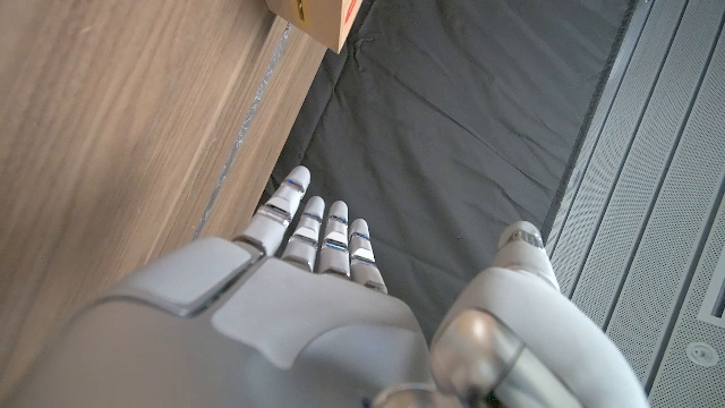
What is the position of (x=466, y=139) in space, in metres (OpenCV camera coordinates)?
(0.297, -0.202, 0.754)

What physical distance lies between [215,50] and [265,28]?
0.300 ft

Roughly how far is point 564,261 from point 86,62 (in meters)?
1.898

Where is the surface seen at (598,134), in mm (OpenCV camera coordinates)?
(1481, -465, 1609)

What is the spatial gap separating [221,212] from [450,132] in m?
0.628

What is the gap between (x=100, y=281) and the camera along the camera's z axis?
20.5 cm

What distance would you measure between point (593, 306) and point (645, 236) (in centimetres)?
39.4

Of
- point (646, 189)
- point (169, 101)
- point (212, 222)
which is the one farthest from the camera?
point (646, 189)

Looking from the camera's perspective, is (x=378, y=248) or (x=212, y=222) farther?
(x=378, y=248)

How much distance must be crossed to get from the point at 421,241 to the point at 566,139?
0.604 meters

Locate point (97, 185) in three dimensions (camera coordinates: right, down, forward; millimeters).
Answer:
(-180, -17, 168)

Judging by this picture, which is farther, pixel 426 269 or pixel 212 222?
pixel 426 269

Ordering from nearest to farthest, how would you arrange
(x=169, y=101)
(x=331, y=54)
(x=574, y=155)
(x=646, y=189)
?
(x=169, y=101) → (x=331, y=54) → (x=574, y=155) → (x=646, y=189)

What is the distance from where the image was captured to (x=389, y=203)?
709mm

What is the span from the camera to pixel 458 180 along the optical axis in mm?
751

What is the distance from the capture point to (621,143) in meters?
1.487

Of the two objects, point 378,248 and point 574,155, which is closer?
point 378,248

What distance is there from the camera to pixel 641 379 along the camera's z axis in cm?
106.2

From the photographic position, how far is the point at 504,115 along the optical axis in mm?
787

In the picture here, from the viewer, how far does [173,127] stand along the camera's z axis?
214mm

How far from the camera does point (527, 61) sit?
80.2 centimetres

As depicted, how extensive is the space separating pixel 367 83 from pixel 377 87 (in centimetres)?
3.0

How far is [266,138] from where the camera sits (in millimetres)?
447
